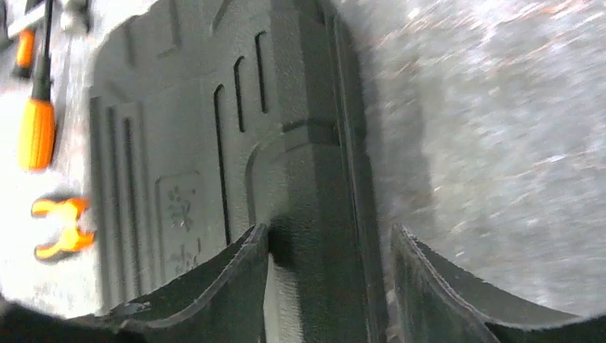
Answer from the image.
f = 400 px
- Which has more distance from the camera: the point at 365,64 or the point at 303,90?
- The point at 365,64
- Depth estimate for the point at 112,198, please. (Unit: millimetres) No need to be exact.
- 216 mm
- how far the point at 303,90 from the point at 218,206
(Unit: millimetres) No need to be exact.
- 60 mm
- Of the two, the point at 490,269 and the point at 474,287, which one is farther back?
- The point at 490,269
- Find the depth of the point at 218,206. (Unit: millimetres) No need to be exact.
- 170 mm
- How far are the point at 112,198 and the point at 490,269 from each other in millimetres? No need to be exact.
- 188 mm
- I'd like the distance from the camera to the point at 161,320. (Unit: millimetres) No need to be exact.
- 64 mm
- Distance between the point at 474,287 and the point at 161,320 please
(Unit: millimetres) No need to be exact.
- 62 mm
